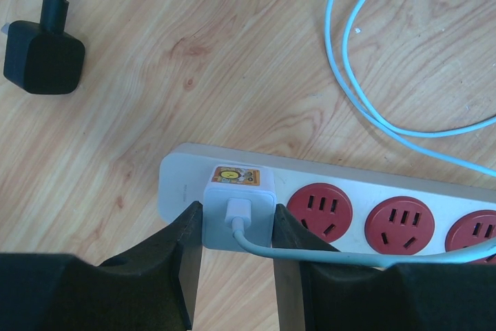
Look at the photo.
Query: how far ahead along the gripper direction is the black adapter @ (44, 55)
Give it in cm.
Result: 6.3
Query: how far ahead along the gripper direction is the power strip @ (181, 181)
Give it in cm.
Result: 2.1
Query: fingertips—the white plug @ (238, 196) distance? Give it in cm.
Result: 1.9
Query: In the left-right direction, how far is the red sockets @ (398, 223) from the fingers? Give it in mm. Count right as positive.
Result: 87
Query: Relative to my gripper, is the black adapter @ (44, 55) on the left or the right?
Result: left
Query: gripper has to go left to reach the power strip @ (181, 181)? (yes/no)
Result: yes
